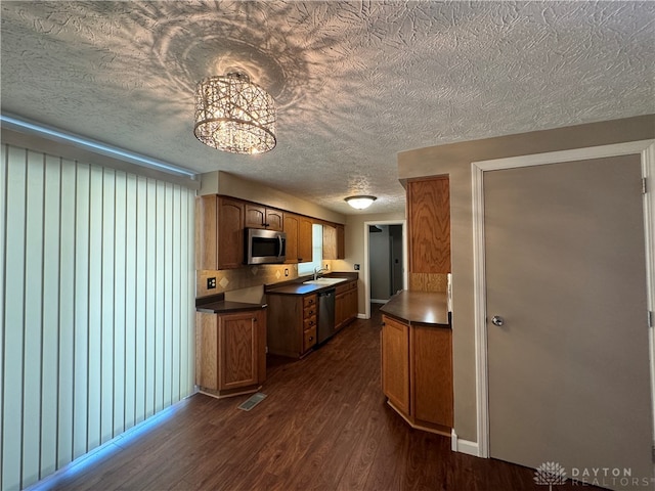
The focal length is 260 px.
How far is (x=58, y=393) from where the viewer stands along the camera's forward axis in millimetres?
1753

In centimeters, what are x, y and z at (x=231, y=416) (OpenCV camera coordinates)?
(-87, 155, 234)

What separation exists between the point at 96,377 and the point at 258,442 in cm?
133

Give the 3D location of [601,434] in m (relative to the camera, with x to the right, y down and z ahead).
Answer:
(1.73, 1.19, 1.63)

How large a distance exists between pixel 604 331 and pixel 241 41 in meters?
2.56

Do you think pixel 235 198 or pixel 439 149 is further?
pixel 235 198

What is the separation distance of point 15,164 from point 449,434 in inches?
140

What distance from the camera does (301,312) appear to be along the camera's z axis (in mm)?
3680

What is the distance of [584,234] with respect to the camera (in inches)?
65.8

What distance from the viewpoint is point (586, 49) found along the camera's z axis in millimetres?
1062

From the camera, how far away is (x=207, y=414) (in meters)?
2.37

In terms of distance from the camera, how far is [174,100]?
4.67 feet

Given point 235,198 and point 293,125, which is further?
point 235,198

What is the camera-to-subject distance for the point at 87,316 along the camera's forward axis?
6.26 feet

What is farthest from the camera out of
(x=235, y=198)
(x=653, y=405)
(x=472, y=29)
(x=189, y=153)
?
(x=235, y=198)

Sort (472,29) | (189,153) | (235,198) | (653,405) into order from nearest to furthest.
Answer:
(472,29) → (653,405) → (189,153) → (235,198)

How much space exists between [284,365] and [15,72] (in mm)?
3368

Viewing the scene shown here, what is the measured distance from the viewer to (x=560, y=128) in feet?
5.71

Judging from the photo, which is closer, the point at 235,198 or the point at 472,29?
the point at 472,29

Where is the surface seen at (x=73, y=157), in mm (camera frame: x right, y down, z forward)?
(-1785, -621, 1809)

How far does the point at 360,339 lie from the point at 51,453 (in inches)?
144

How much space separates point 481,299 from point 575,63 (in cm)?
141

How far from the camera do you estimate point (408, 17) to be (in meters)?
0.91
